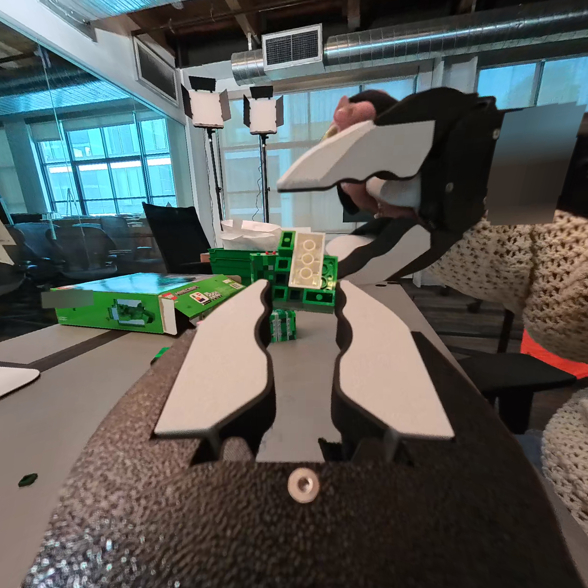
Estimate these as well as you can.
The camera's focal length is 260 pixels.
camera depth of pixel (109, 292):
50cm.
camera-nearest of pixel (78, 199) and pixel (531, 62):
Pixel (531, 62).
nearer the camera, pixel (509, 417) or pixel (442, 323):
Pixel (509, 417).
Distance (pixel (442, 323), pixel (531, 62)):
348cm.
